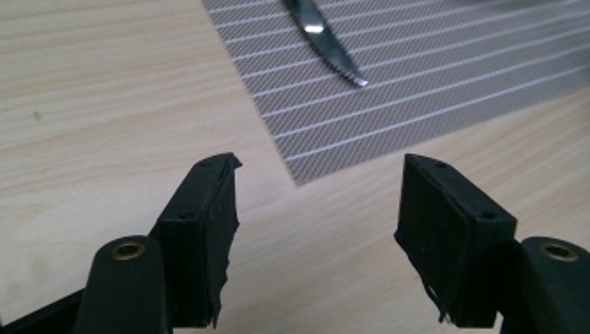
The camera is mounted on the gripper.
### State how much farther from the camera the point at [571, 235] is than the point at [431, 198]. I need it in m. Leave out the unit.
0.079

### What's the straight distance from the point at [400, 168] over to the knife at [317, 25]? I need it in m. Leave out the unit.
0.094

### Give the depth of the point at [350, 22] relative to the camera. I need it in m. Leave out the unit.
0.218

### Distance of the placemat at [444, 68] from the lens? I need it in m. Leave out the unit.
0.209

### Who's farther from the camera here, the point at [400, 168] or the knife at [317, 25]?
knife at [317, 25]

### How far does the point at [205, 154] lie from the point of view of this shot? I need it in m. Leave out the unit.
0.162

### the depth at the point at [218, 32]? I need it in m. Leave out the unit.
0.201

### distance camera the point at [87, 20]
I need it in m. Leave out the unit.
0.194

